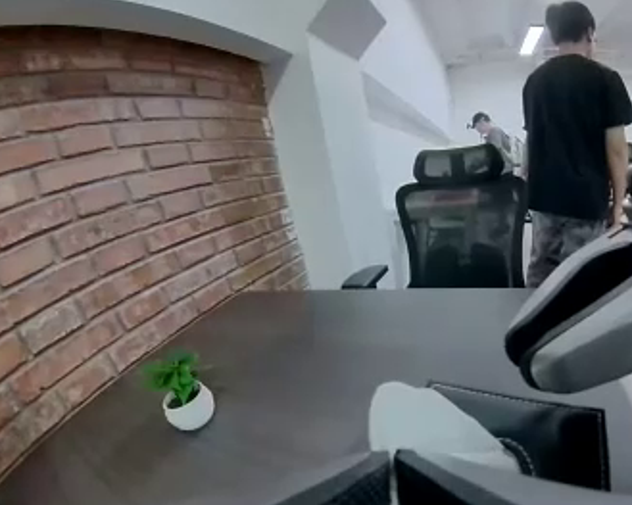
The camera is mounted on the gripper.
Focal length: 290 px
<question>please estimate depth for the black stitched tissue box @ (552,444)
A rough figure will do.</question>
<answer>about 101 mm</answer>
<question>What is the depth value of the spot at (525,212)? A rough figure will do.</question>
<answer>about 928 mm</answer>
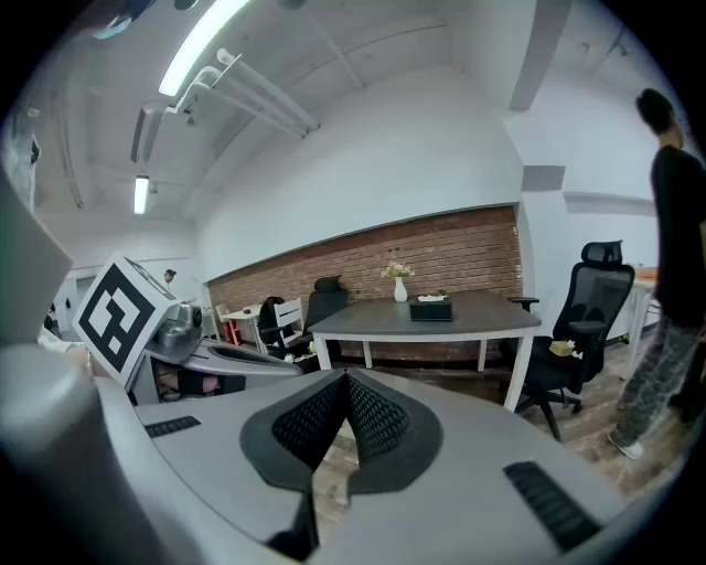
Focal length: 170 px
<question>please estimate depth for the tissue box @ (429,309)
A rough figure will do.</question>
<answer>about 773 mm</answer>
<question>What is the depth value of the spot at (364,297)? A rough figure will do.</question>
<answer>about 1666 mm</answer>
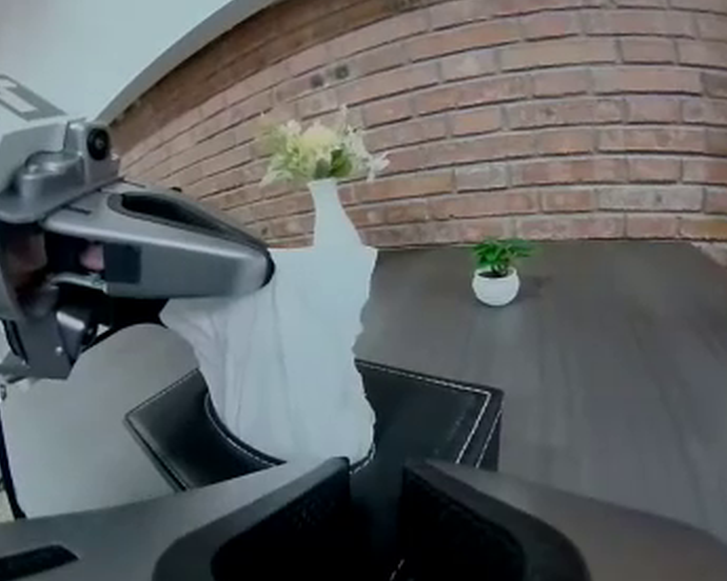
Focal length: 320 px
<question>please estimate depth for the table @ (664,386)
A rough figure will do.</question>
<answer>about 212 mm</answer>
<question>What is the depth value of the tissue box @ (439,413)? A rough figure will do.</question>
<answer>about 143 mm</answer>
